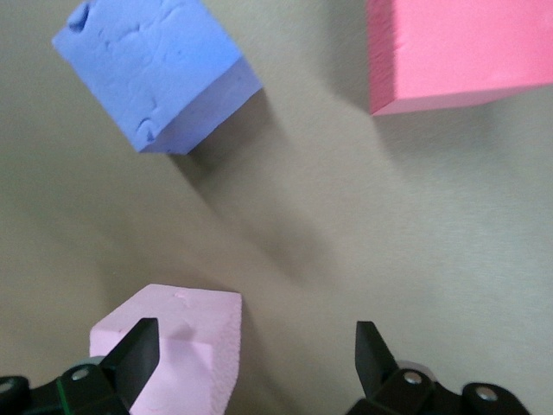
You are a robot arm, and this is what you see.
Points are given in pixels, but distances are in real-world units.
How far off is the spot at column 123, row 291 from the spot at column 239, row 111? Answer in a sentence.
Measured in 3D, the distance from the spot at column 239, row 111 to the spot at column 123, row 291 is 141 mm.
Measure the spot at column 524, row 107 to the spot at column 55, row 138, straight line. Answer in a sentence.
The actual distance between the spot at column 524, row 107 and the spot at column 55, row 138 is close to 276 mm.
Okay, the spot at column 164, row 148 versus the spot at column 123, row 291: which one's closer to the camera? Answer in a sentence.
Of the spot at column 123, row 291 and the spot at column 164, row 148, the one nearer the lens is the spot at column 164, row 148.
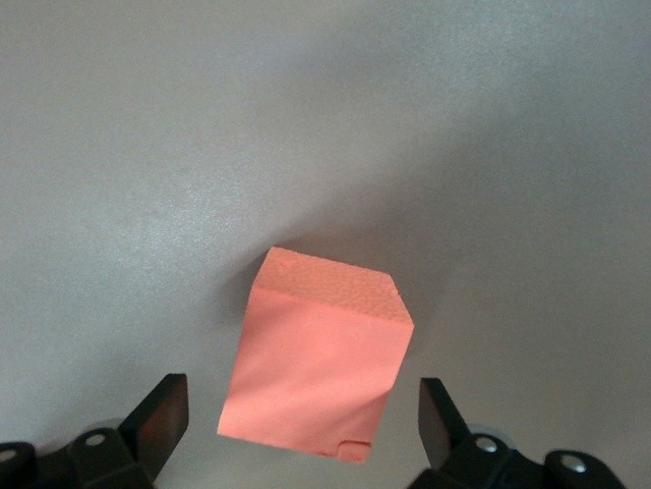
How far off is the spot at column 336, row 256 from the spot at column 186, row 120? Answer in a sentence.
Measured in 3D, the distance from the spot at column 186, row 120 to the spot at column 336, row 256 is 94 mm.
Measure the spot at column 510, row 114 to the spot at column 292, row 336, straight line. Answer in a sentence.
The actual distance between the spot at column 510, row 114 and the spot at column 292, row 336 is close to 141 mm.
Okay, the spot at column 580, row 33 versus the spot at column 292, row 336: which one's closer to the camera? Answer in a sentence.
Of the spot at column 292, row 336 and the spot at column 580, row 33, the one nearer the lens is the spot at column 292, row 336.
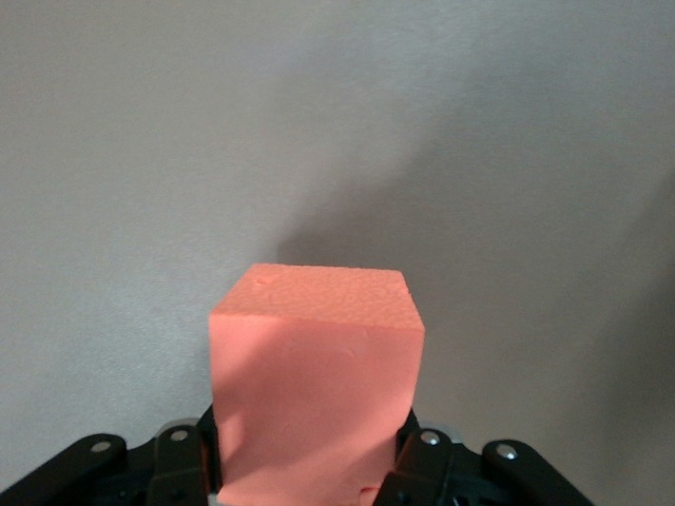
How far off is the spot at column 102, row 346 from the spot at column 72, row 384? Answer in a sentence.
Measured in 3D, the distance from the spot at column 72, row 384 to the spot at column 102, row 346 is 25 mm.
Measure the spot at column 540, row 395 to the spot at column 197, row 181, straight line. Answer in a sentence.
The actual distance between the spot at column 540, row 395 and the spot at column 197, row 181 is close to 204 mm.
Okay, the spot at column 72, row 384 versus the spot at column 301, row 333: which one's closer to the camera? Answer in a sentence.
Of the spot at column 301, row 333 and the spot at column 72, row 384, the one nearer the lens is the spot at column 301, row 333.
